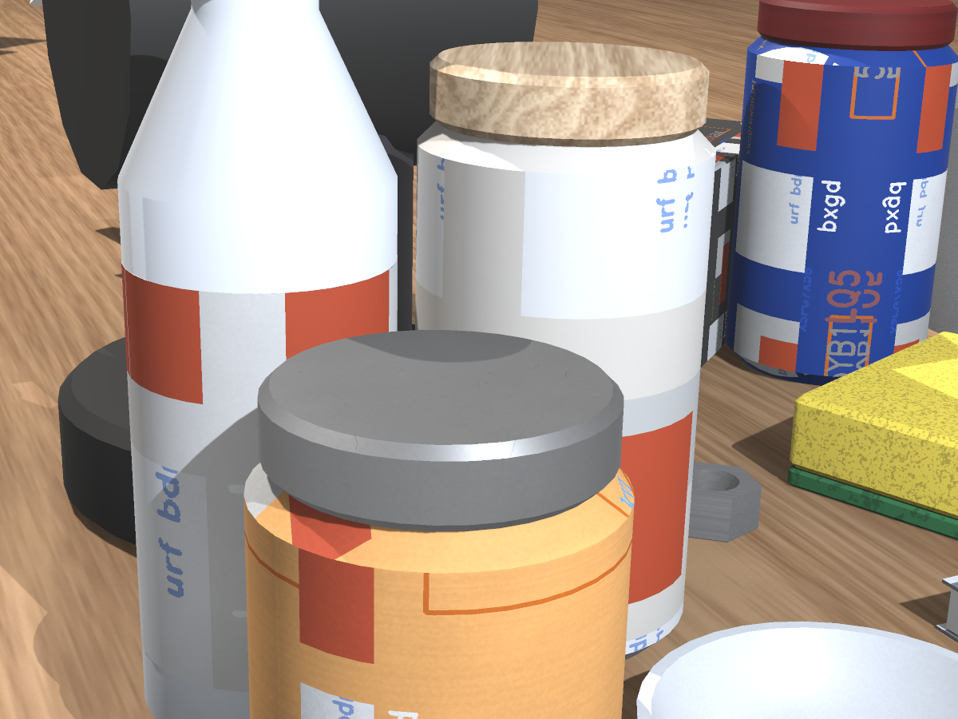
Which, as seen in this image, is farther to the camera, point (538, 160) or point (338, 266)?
point (538, 160)

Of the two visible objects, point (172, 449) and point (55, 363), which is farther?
point (55, 363)

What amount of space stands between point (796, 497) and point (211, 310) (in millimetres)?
235

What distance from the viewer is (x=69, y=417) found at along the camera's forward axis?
44.1cm

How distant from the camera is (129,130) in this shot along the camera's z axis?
38.8 centimetres

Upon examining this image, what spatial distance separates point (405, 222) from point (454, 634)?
0.709ft

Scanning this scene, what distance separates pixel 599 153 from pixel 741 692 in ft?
0.410

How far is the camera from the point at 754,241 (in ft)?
1.884

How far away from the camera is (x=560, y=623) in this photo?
25.5cm

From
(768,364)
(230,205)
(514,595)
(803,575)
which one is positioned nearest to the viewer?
(514,595)

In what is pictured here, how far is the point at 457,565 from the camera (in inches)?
9.64

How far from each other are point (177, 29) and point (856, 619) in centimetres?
23.0

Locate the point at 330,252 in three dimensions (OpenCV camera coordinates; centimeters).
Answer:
(-3.0, -2.2, 30.7)

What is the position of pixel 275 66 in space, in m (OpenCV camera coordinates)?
(-0.040, -0.058, 0.303)

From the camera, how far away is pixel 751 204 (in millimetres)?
573

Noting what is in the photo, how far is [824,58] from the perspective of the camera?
0.539 meters

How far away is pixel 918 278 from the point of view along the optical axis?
56.8cm

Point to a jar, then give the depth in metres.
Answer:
(437, 532), 0.247 metres
